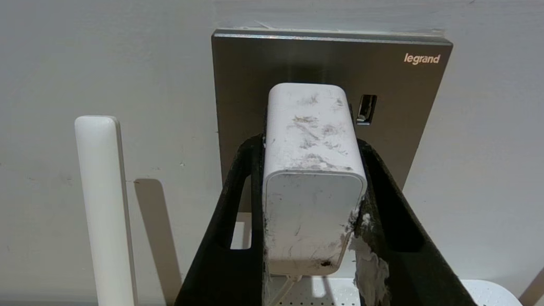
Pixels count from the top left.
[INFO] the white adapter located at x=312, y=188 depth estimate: 10.0 centimetres
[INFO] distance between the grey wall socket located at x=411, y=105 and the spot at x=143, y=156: 12.2 centimetres
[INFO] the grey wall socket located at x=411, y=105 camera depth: 13.9 centimetres
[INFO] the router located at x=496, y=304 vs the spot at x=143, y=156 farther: the router located at x=496, y=304
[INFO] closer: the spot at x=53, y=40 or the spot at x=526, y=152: the spot at x=53, y=40
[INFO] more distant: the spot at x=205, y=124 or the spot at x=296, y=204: the spot at x=205, y=124
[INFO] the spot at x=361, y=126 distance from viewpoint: 14.5 centimetres
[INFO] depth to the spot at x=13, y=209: 18.1 centimetres
